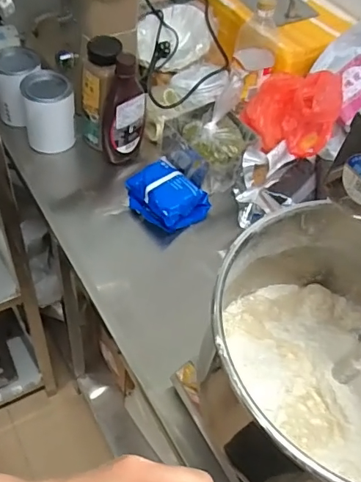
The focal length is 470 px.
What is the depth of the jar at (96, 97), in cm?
89.9
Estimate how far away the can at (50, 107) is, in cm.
93.6
